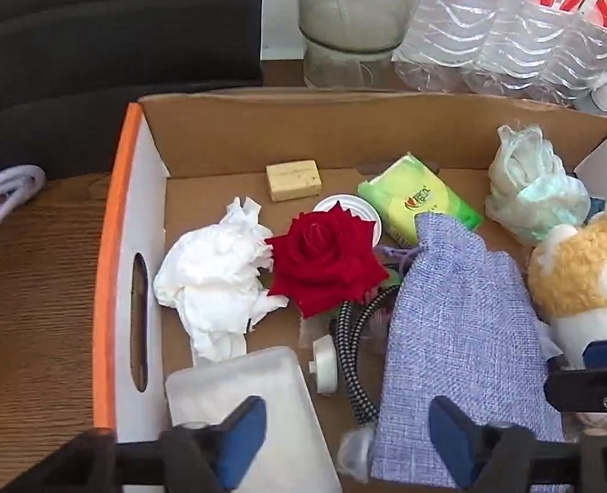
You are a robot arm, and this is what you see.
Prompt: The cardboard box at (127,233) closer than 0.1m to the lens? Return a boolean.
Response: False

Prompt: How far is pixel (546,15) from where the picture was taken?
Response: Relative to the camera, pixel (546,15) sits at a depth of 0.261m.

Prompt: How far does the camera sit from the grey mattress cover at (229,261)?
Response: I'd need a view that shows the grey mattress cover, and this one doesn't.

